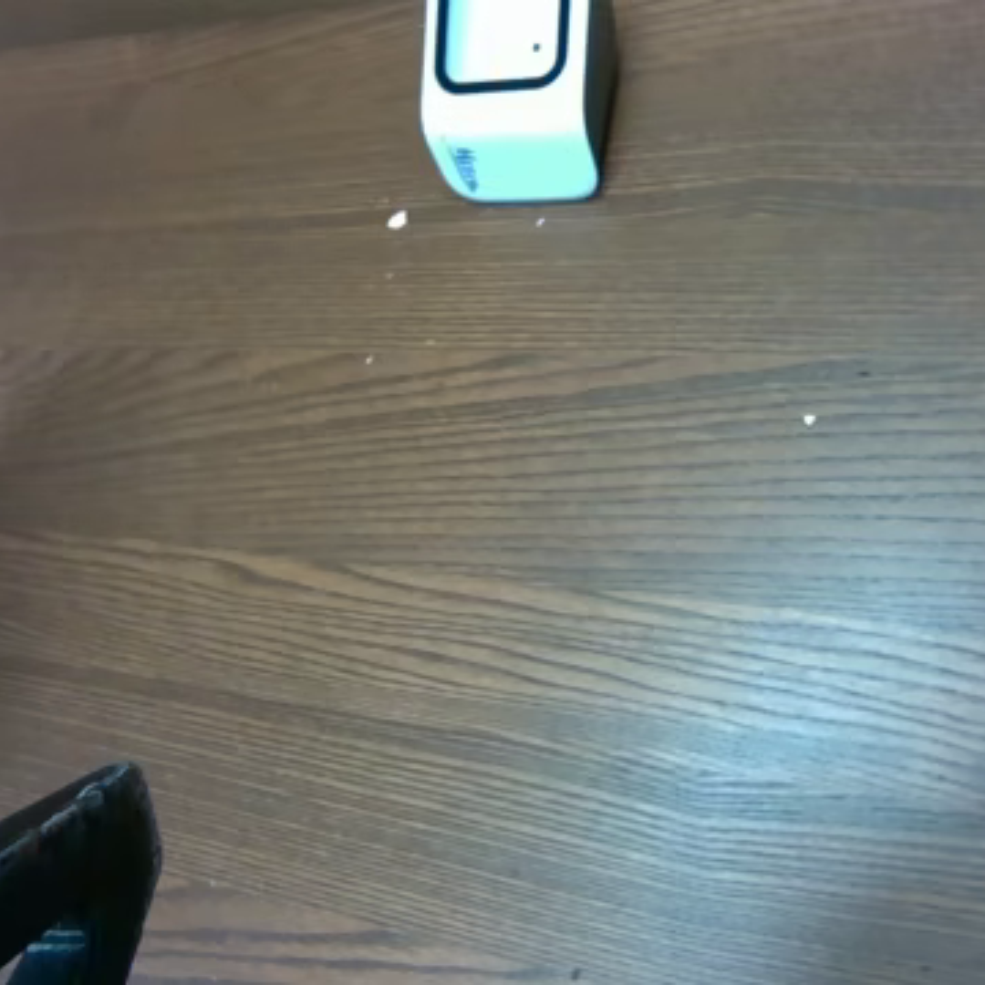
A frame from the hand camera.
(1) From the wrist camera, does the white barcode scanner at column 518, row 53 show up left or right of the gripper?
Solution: left
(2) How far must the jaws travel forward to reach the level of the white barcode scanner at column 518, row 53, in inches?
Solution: 16.5
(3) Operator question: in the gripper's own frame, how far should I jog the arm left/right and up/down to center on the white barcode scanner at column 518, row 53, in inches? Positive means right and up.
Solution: (-1.3, 3.4)
